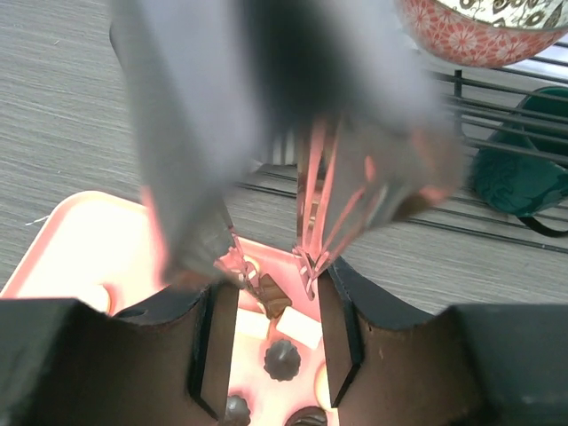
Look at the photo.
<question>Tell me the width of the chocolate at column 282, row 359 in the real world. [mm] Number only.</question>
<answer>28</answer>
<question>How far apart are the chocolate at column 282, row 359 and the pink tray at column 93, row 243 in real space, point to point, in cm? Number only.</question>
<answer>19.8</answer>
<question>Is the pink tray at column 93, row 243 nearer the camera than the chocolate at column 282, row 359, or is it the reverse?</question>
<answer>chocolate</answer>
